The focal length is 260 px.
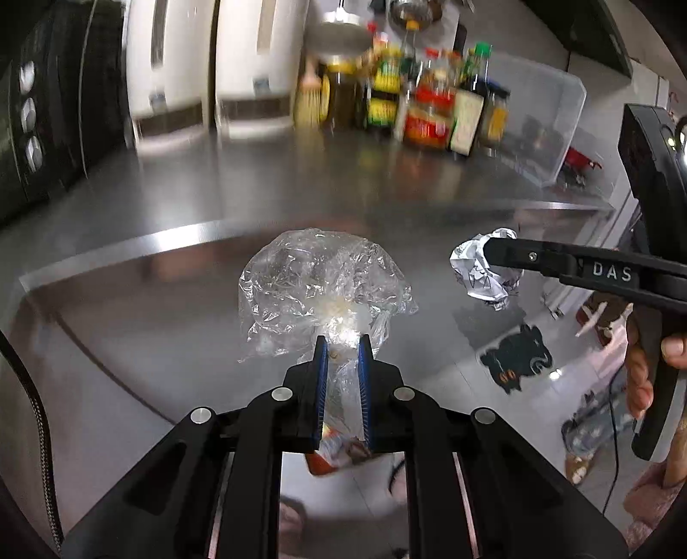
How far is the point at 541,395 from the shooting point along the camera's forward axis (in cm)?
92.6

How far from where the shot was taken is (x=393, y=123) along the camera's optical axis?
1.432ft

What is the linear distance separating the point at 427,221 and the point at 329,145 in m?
0.206

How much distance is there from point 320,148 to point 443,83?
383 millimetres

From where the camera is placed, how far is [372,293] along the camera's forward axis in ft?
0.419

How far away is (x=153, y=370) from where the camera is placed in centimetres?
29.6

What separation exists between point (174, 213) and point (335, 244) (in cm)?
16.7

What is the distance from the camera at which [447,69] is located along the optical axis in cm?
46.6

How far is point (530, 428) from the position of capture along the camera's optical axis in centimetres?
81.0

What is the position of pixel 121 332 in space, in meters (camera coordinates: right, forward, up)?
(-0.270, 0.232, -0.066)

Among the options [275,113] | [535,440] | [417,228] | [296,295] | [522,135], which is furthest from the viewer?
[535,440]

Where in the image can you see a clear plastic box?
[541, 125]

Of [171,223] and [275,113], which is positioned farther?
[275,113]

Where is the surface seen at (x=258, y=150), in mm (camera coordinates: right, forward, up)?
(-120, 326, 177)

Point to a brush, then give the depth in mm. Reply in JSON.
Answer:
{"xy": [309, 103], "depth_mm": 434}

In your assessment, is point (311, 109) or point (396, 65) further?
point (311, 109)

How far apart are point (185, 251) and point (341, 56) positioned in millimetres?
436

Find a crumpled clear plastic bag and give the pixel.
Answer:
[318, 284]

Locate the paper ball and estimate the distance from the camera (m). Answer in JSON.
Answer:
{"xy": [485, 271], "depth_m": 0.169}

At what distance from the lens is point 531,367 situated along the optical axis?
1043 mm

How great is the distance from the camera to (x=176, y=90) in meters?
0.274
